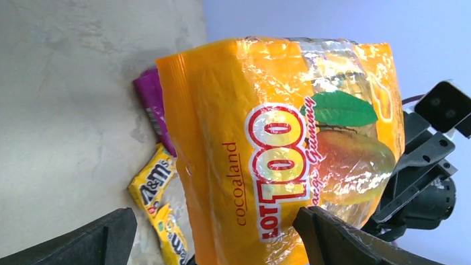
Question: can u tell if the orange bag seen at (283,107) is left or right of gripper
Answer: Right, as far as I can tell.

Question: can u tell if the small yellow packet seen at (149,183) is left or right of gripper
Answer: Left, as far as I can tell.

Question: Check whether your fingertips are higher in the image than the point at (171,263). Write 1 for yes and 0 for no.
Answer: 1.

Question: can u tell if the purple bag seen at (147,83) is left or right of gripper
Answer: Left, as far as I can tell.

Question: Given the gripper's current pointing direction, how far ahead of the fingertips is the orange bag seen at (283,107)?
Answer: The orange bag seen at (283,107) is 30 mm ahead.

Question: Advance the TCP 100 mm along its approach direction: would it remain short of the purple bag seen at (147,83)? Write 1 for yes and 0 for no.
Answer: 1

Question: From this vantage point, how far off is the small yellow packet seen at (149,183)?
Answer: Approximately 410 mm.

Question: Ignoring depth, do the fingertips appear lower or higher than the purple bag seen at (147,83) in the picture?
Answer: The fingertips are lower in the picture.

